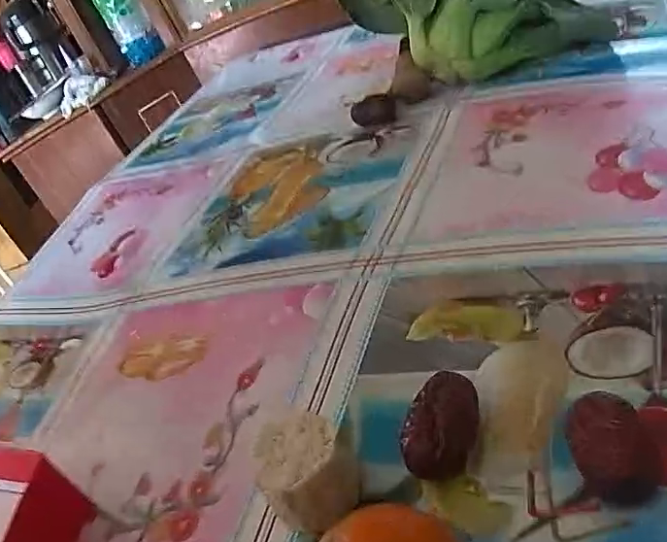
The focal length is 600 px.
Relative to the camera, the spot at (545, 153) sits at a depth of 23.3 cm.
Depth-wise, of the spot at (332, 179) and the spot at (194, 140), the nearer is the spot at (332, 179).
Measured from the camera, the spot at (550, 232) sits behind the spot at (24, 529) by 3.6 cm.
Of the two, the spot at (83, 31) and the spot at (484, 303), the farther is the spot at (83, 31).
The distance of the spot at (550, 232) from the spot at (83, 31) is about 144.0 cm.
